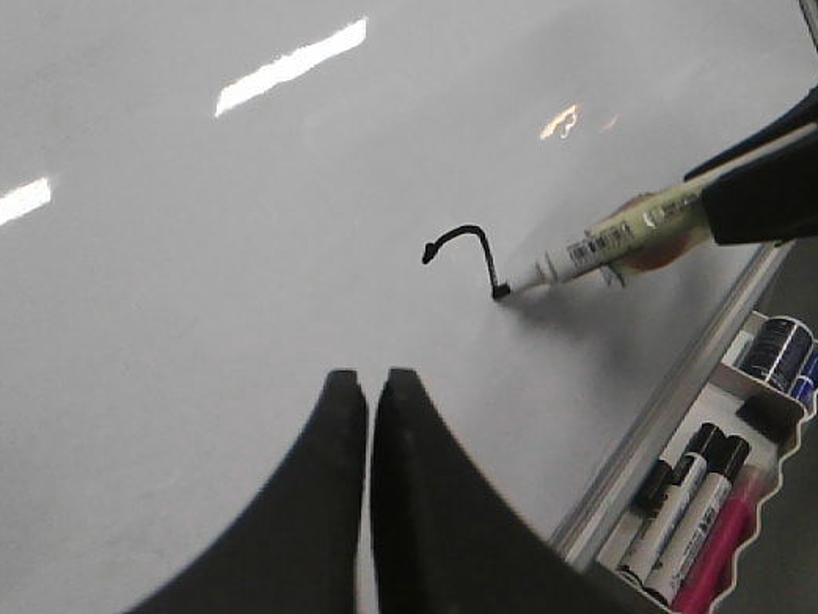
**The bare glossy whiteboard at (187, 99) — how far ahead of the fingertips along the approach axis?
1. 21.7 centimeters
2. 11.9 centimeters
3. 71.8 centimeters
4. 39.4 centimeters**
2

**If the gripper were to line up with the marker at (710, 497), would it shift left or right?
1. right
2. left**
1

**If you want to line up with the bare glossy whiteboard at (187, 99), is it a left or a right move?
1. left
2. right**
1

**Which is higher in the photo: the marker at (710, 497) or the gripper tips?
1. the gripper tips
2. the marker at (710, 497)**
1

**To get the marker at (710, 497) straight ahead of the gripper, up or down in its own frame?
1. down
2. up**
1

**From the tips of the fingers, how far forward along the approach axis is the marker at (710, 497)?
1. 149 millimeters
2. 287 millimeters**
2

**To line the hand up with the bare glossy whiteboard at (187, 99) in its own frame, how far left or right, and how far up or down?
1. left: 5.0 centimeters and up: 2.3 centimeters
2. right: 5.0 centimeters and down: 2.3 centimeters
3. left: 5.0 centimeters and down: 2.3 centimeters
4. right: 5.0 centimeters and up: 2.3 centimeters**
1

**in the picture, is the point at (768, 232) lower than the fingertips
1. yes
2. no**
2

